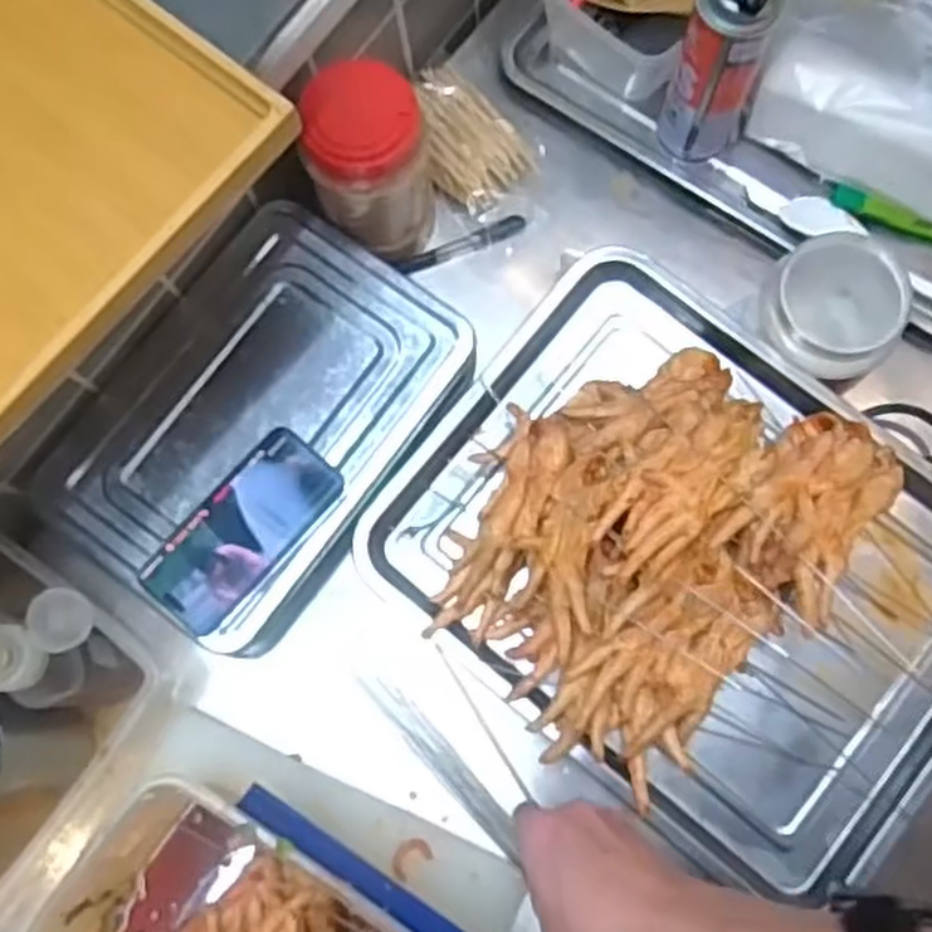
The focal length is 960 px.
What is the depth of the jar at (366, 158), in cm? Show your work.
Edges: (358, 56), (390, 259)
Actual size ≈ 16.2 cm
Apparent size = √((390 − 358)² + (259 − 56)²) = 206 px
Distance from the camera = focal length × actual size ÷ apparent size = 960 × 16.2 ÷ 206 = 75.5 cm
